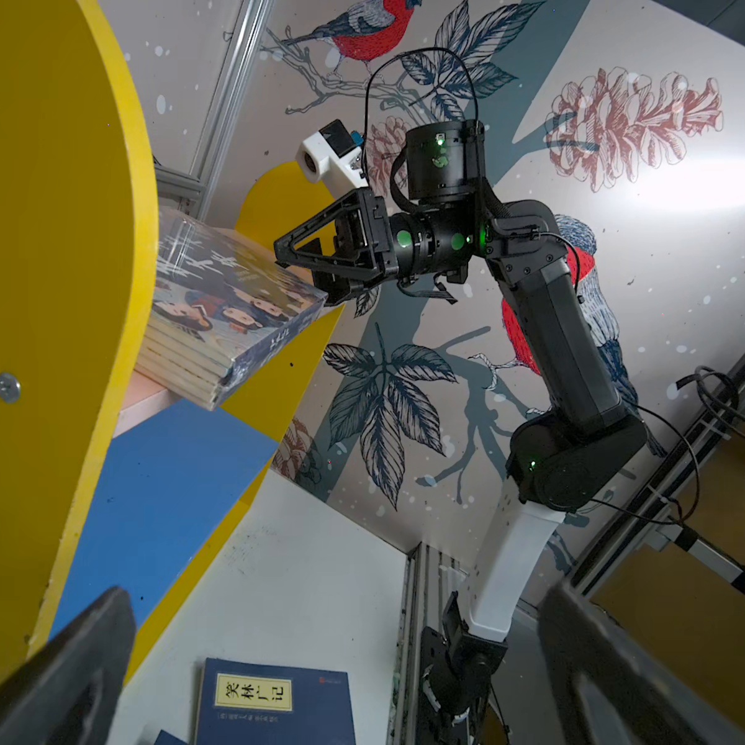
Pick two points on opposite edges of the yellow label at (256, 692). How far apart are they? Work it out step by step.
True size: about 8.8 cm
Opposite edges: (216, 689), (291, 696)
Apparent size = sqrt((291 - 216)^2 + (696 - 689)^2) = 75 px
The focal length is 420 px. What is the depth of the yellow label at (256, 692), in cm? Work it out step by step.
Depth = focal length * true size / apparent size = 420 * 8.8 / 75 = 49.3 cm
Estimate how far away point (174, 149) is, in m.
0.76
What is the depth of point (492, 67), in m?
0.66
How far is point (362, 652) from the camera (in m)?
0.62
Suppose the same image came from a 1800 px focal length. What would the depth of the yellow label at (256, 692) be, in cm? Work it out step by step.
Depth = focal length * true size / apparent size = 1800 * 8.8 / 75 = 211.2 cm
